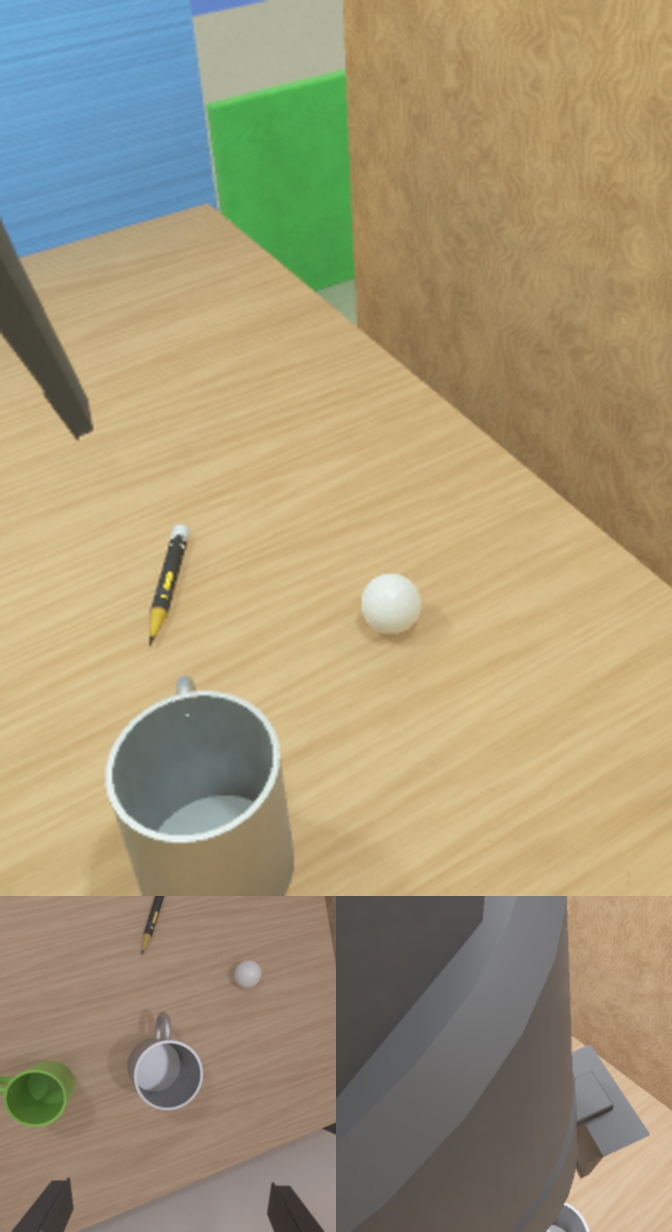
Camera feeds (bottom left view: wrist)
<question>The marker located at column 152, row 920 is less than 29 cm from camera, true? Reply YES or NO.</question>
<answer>NO</answer>
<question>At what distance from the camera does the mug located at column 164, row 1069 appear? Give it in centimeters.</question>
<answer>41.9 cm</answer>
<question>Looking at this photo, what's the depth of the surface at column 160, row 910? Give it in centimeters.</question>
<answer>39.2 cm</answer>
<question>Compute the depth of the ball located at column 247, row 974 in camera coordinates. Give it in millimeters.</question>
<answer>396 mm</answer>
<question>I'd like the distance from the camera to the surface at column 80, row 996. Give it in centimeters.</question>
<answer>38.1 cm</answer>
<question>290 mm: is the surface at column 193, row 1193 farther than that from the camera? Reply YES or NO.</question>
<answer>YES</answer>
